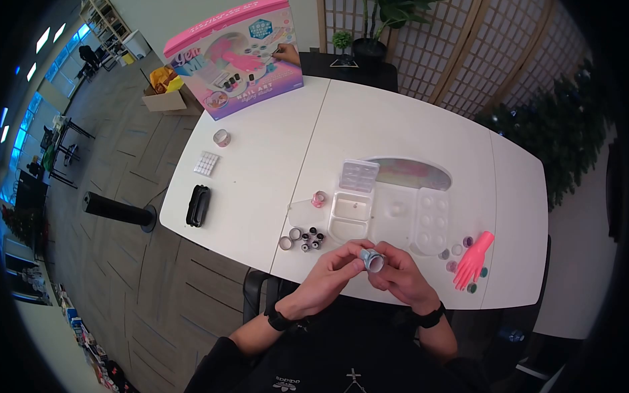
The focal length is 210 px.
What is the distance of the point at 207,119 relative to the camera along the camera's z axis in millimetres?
588

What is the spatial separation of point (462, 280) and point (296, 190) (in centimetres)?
50.7

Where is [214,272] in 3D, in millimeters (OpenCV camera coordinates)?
(-686, 529, 1234)

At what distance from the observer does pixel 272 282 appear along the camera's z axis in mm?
674

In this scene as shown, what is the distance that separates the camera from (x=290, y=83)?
1.841 feet

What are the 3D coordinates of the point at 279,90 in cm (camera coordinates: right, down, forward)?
(-10.8, -32.9, 56.9)

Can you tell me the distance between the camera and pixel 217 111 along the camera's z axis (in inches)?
21.65

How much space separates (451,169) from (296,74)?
50.8cm

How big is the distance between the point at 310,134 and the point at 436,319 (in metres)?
0.533

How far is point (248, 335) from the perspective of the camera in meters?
0.315

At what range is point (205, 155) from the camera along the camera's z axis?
543 millimetres

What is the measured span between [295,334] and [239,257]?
0.237m

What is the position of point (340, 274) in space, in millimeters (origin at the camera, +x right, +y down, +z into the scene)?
(38, 111, 279)

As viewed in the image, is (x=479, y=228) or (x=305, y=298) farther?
(x=479, y=228)

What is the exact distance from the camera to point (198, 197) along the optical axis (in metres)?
0.513

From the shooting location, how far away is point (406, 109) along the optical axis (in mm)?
539

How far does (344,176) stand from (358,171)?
0.121 ft

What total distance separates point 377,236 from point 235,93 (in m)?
0.541

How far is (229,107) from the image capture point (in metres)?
0.556
